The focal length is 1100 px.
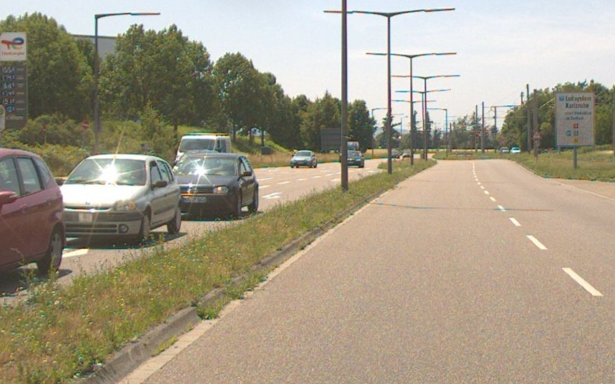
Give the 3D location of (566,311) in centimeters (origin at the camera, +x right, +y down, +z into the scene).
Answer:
(252, 112, 1060)

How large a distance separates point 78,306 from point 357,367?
2.94 meters

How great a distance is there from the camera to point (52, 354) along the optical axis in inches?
303

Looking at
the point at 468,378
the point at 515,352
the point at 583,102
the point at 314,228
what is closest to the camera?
the point at 468,378

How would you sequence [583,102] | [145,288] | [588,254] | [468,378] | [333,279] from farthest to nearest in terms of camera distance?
[583,102], [588,254], [333,279], [145,288], [468,378]

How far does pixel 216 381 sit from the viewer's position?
758 cm

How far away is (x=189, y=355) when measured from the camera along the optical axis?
8554mm

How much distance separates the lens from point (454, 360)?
8.14 m

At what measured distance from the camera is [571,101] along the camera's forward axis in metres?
65.8

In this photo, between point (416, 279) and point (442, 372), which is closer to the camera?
point (442, 372)

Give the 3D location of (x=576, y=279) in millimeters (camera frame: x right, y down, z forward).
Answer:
(3290, 1037, 13294)

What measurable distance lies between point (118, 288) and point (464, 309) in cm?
334

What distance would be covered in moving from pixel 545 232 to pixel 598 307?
1097 cm

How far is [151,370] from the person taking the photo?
804 cm

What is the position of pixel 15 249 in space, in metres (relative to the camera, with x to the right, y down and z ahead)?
(-2.76, 0.51, 10.91)

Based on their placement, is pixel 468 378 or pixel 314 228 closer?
pixel 468 378

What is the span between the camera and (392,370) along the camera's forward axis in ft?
25.7

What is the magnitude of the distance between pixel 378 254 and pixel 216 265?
14.8 ft

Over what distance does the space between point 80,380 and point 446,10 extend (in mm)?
54812

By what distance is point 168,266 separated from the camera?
1255 centimetres

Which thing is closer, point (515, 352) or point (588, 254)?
point (515, 352)

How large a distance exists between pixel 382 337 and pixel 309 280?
4046 mm

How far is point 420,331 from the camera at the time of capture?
9.53 metres
